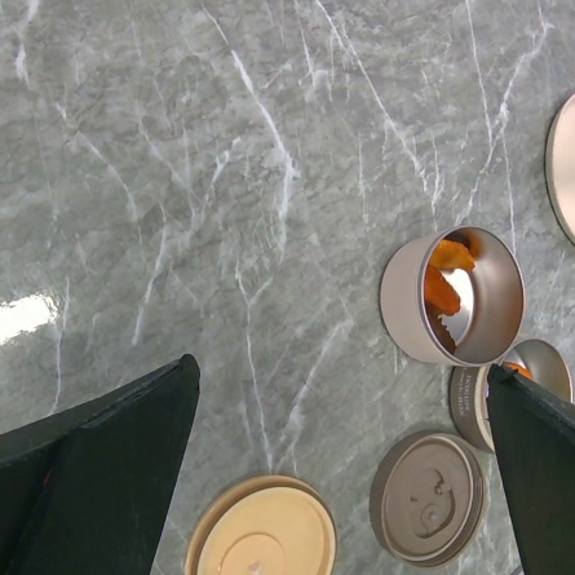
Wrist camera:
How far off are the gripper fingertips from the brown lid at 428,498, in centimetres? Digits only. 34.0
is the tan lid at 261,549 left of the jaws yep
i need the depth for the tan lid at 261,549
(in centimetres) Digits only. 36.2
